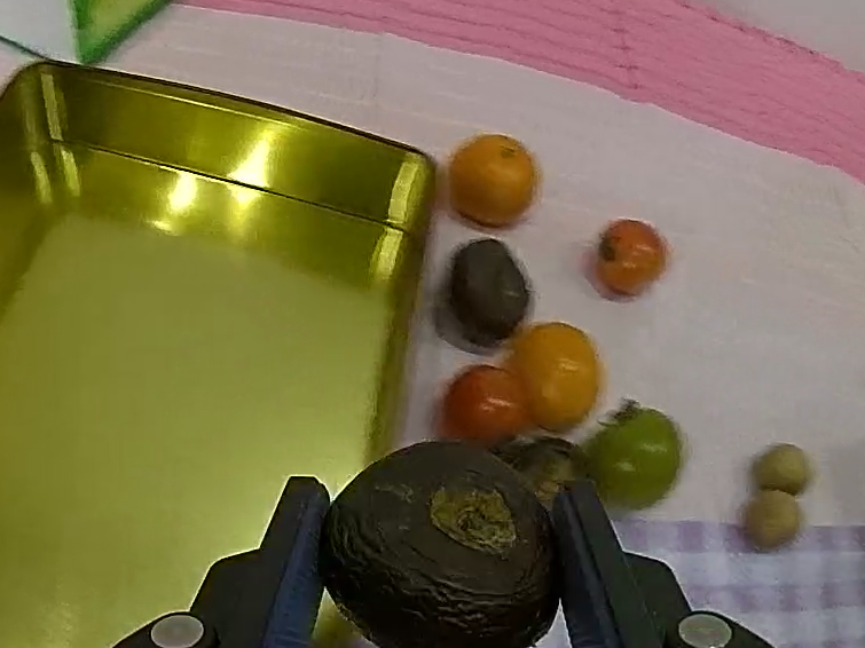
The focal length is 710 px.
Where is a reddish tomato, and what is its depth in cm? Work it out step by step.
Location: (481, 405)
Opposite edges: (440, 405), (527, 405)
Span in the image = 527 − 440 = 87 px
Physical span ≈ 3.0 cm
Depth = focal length × physical span ÷ span in the image = 710 × 3.0 ÷ 87 = 24.5 cm
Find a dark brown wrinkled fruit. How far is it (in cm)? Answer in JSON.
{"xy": [437, 550], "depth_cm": 9.5}
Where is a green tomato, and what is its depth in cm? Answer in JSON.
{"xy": [634, 457], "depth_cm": 23.7}
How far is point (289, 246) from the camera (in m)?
0.276
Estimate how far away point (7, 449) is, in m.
0.206
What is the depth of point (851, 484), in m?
0.290
